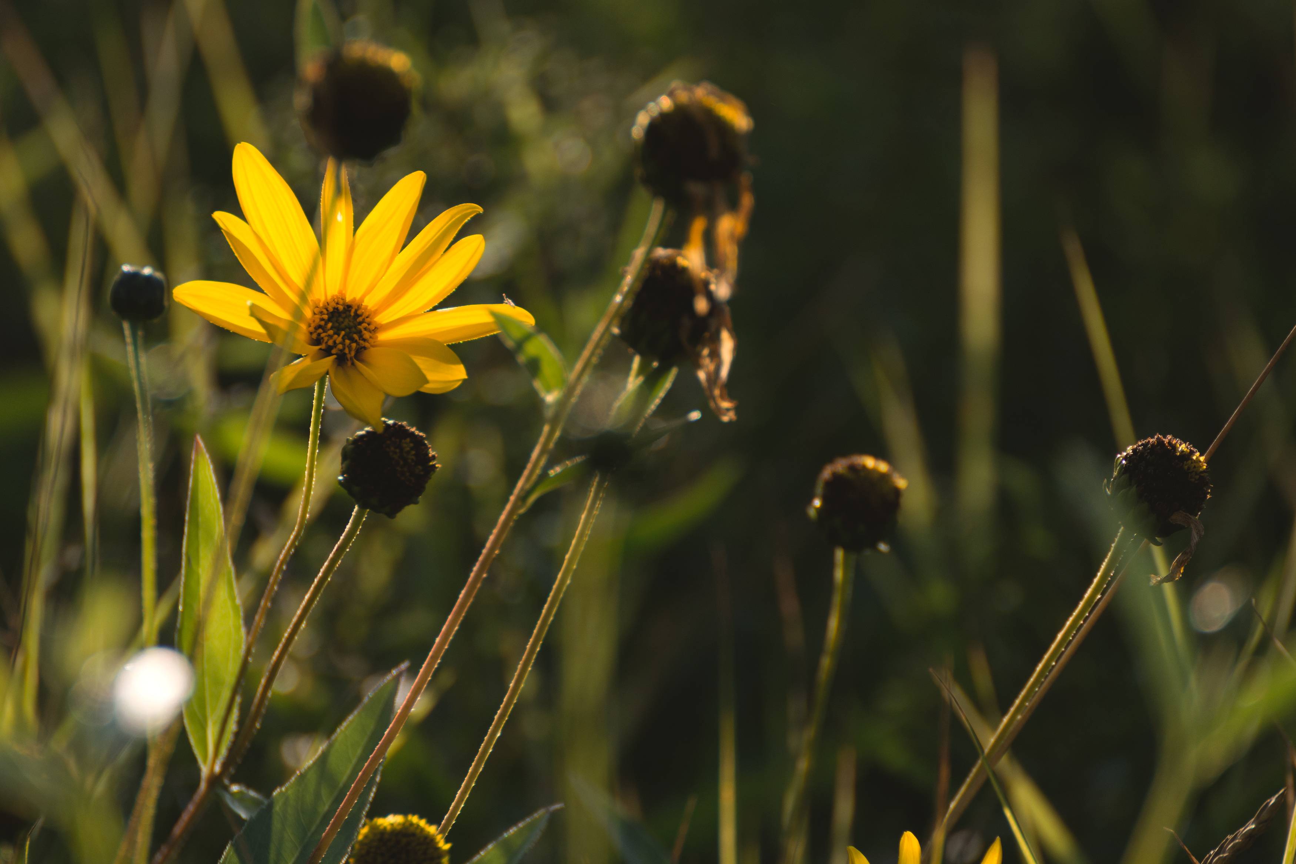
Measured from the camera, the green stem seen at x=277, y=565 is 7 inches away.
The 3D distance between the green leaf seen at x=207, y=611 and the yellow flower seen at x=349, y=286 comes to 2 inches.
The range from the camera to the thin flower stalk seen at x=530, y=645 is 7 inches.
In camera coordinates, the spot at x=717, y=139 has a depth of 8 inches.
